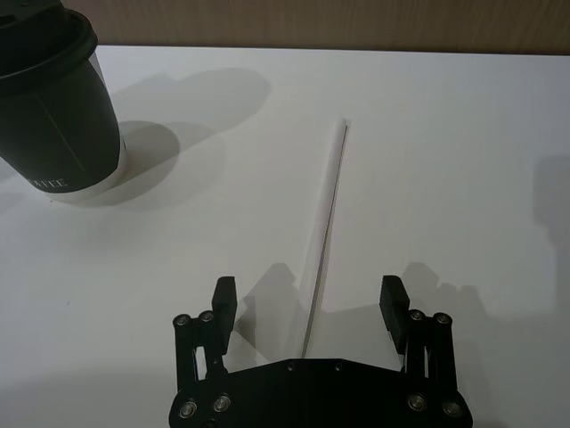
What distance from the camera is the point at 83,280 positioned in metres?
0.197

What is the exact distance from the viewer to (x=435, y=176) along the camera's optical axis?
245 millimetres

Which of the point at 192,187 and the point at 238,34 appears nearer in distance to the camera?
the point at 192,187

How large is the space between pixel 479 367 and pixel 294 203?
5.27 inches

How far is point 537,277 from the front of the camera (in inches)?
7.84

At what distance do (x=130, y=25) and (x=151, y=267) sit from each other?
300mm

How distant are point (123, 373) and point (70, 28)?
0.560 ft

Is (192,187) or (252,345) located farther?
(192,187)

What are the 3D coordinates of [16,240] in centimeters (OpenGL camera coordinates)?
(-16.3, -1.6, -21.1)

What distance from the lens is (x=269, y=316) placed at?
0.182 metres

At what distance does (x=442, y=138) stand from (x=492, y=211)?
71mm

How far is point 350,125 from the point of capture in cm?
27.3

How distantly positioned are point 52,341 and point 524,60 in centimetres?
43.0

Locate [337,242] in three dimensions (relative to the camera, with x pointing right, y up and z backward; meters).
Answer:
(0.032, -0.017, -0.211)

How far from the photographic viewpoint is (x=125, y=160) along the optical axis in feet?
0.801

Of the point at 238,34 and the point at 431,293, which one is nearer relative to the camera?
the point at 431,293

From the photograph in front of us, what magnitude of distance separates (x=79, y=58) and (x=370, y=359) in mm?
202

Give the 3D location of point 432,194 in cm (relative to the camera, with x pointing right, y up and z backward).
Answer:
(9.9, 1.3, -23.5)

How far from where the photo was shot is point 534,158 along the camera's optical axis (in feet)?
0.841

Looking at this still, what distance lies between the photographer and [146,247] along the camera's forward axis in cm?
20.8

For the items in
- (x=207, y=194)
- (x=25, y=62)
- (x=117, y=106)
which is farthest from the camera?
(x=117, y=106)

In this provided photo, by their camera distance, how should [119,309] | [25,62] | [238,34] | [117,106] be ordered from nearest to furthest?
[25,62] < [119,309] < [117,106] < [238,34]

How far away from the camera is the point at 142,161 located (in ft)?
0.820
